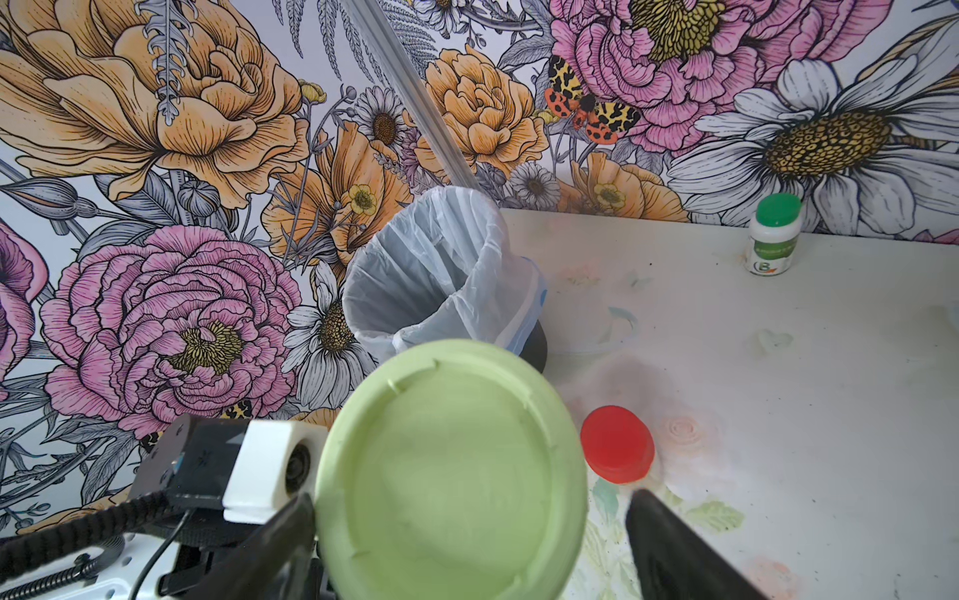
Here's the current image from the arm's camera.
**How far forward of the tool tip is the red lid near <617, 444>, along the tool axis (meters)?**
roughly 0.189 meters

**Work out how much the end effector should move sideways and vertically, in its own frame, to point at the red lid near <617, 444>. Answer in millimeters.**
right by 147 millimeters, down by 175 millimeters

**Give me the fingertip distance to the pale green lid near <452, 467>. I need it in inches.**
roughly 0.5 inches

